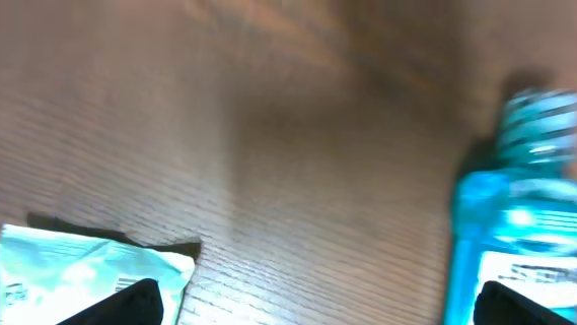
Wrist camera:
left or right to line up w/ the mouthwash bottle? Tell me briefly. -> From what I can see, right.
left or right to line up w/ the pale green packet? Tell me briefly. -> From what I can see, left.
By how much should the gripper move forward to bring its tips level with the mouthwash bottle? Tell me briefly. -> Something like 0.07 meters.
